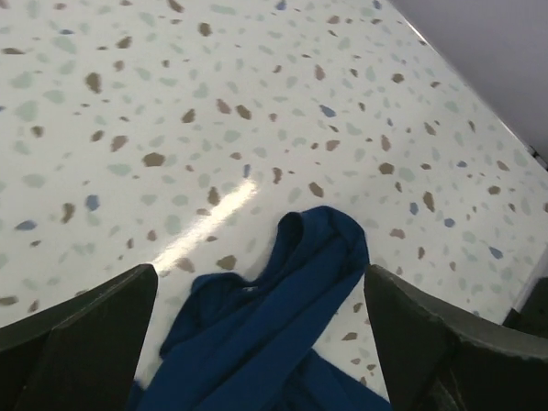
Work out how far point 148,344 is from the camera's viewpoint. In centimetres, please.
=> 31.5 centimetres
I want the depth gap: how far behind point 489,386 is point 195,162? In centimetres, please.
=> 31.1 centimetres
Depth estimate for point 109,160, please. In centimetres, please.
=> 35.1 centimetres
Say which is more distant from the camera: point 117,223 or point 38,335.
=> point 117,223
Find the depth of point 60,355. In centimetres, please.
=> 8.1 centimetres
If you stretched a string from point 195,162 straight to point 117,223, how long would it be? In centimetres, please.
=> 9.7 centimetres
